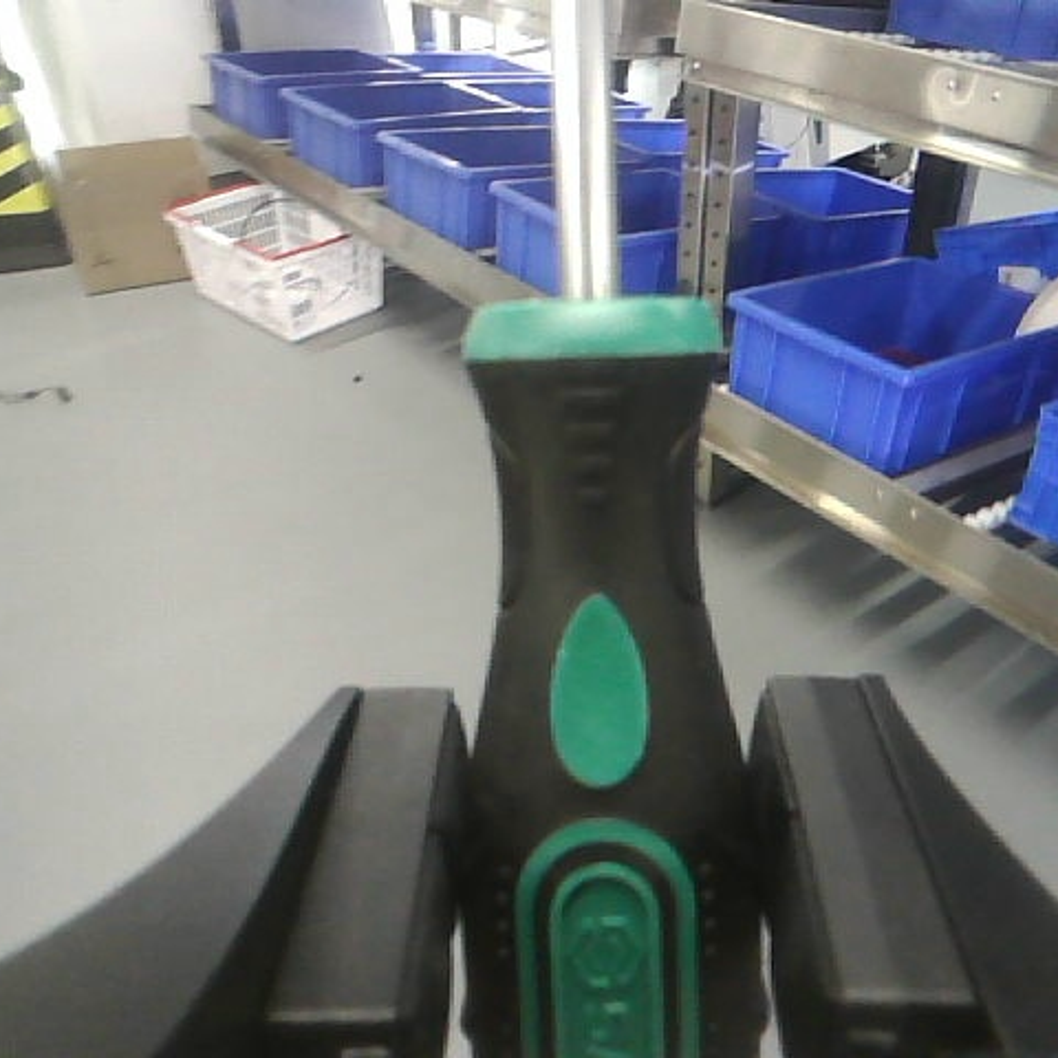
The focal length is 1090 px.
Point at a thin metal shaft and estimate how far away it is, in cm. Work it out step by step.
Location: (583, 137)
Opposite edges: (554, 150), (611, 147)
Size in the image = √((611 - 554)² + (150 - 147)²) = 57 px
Actual size ≈ 1.2 cm
Distance = focal length · actual size / size in the image = 1090 · 1.2 / 57 = 22.9 cm
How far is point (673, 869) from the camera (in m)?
0.102
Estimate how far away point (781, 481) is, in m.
1.600
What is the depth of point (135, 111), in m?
3.030
